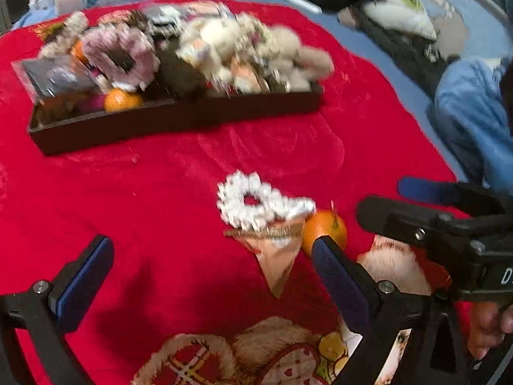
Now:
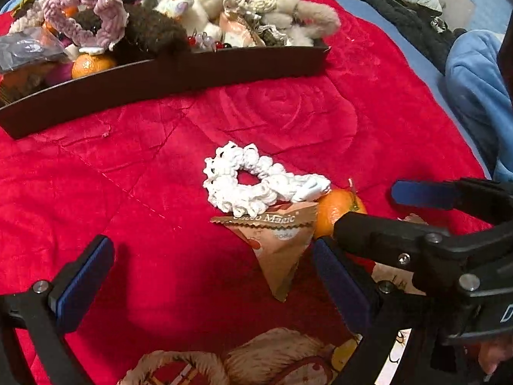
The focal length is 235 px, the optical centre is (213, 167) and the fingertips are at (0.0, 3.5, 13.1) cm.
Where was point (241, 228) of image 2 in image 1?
[247, 238]
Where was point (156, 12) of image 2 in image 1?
[182, 60]
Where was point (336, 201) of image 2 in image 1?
[320, 220]
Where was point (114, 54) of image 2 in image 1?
[143, 92]
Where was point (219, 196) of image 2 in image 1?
[230, 214]
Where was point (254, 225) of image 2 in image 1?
[257, 236]
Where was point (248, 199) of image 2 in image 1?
[253, 216]
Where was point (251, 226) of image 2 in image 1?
[254, 237]
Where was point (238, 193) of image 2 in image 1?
[245, 212]
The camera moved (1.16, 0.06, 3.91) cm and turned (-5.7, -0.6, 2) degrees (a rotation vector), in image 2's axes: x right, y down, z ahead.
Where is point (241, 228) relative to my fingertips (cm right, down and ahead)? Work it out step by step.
In image 1: (247, 238)
Lens distortion: too large to triangulate
Estimated depth ~ 12.0 cm
Right of the camera = (x - centre x) * depth / focal length = (241 - 213) * 12.0 / 235 = 1.4 cm
Down from the camera = (y - centre y) * depth / focal length = (228 - 167) * 12.0 / 235 = 3.1 cm
Offset = (right, down, depth) - fingertips = (1.4, 3.1, 12.0) - (0.0, 3.5, 13.1) = (1.4, -0.4, -1.1) cm
Between the fingers? yes
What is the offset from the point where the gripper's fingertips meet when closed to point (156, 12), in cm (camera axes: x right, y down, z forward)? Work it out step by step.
In image 1: (182, 60)
Lens distortion: too large to triangulate
Estimated depth ~ 13.9 cm
Right of the camera ~ -4.1 cm
Down from the camera ~ -11.2 cm
Offset = (right, down, depth) - fingertips = (-4.1, -11.2, 13.9) - (0.0, 3.5, 13.1) = (-4.1, -14.7, 0.8) cm
Between the fingers? no
